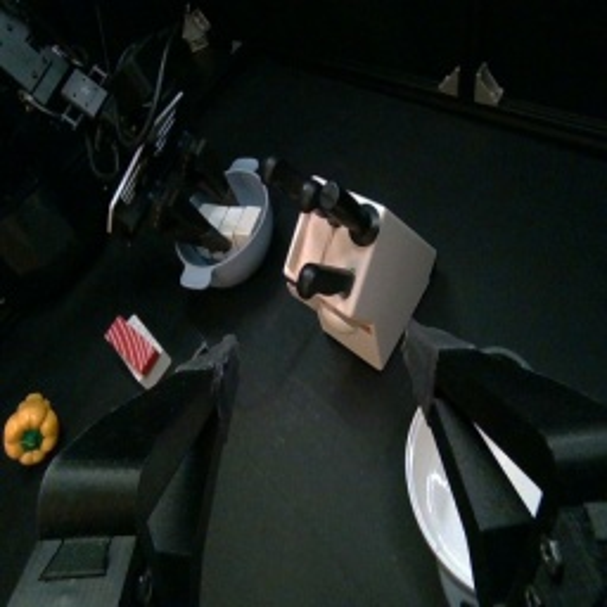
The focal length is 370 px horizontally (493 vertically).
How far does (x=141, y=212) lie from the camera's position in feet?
1.382

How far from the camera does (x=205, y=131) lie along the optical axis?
727 millimetres

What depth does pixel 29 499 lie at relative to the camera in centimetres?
42.3

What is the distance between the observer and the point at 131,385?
0.477 metres

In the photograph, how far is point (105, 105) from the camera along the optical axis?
15.89 inches

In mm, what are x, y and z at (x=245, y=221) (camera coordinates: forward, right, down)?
(517, -83, -83)

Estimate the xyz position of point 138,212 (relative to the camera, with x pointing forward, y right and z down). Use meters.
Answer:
(0.419, -0.189, -0.076)

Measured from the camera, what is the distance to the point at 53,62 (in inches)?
15.74

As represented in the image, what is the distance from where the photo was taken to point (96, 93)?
1.323 ft

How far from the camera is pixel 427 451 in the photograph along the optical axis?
1.032 ft

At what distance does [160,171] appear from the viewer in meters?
0.424

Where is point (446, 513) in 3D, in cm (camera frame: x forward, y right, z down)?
(30.2, 11.6, 13.0)

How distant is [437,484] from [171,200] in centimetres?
35.1
